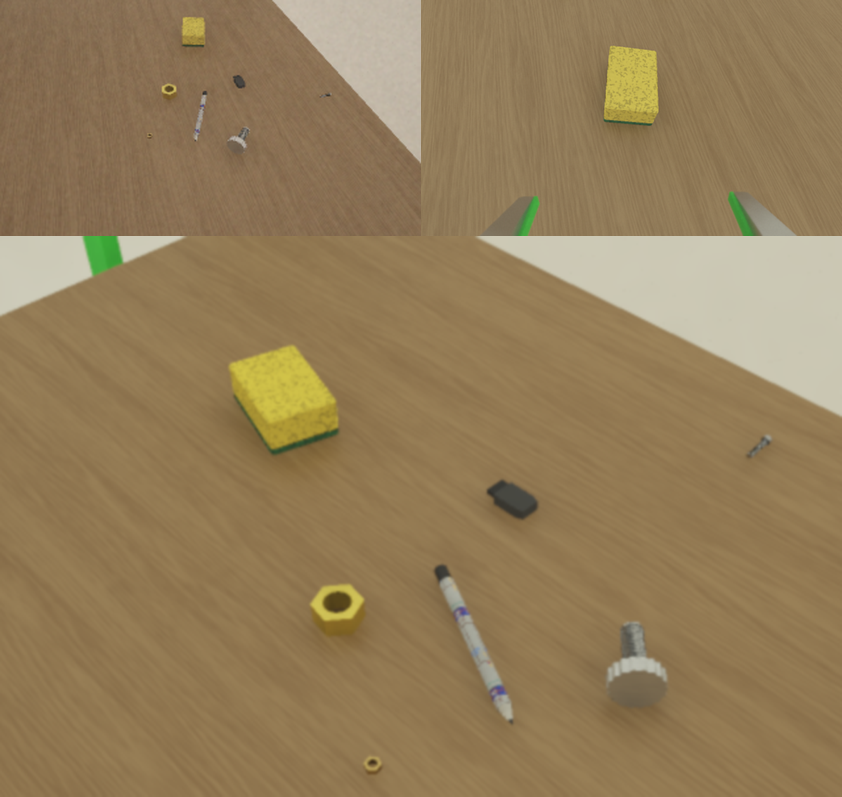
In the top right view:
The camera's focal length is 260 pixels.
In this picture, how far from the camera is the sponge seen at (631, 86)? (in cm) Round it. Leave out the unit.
30
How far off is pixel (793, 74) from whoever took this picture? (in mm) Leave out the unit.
402
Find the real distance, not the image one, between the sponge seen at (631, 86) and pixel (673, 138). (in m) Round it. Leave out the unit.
0.08
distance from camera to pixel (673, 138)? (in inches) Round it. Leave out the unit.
13
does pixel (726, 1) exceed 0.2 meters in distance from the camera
Yes
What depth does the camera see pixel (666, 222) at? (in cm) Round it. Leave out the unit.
27
